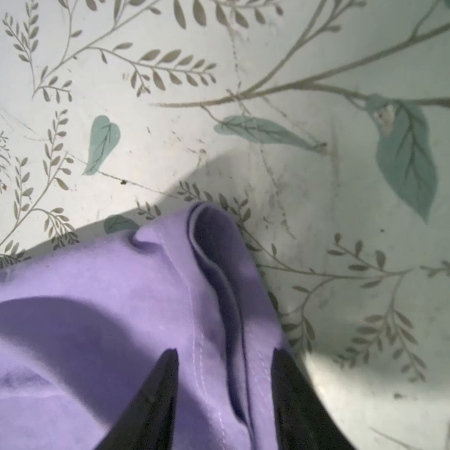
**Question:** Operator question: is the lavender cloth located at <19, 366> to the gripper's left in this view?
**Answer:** yes

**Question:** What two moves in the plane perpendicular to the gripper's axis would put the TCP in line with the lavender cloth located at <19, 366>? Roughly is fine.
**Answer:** Move 5 in to the left and 3 in down.

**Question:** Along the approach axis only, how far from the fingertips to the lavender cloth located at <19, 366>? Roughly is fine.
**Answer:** About 2 in along the axis.

